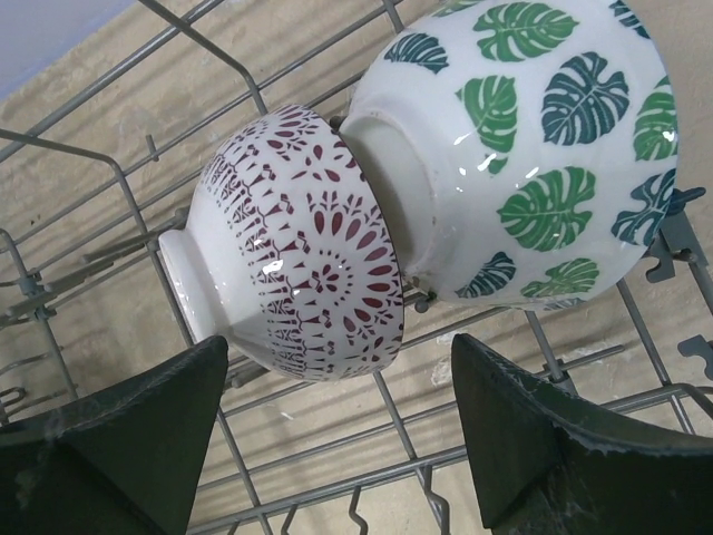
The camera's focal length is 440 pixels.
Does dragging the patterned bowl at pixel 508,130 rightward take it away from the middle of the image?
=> yes
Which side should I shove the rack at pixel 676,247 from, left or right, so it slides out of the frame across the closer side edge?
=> left
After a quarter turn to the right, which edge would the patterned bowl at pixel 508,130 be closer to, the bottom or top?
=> bottom
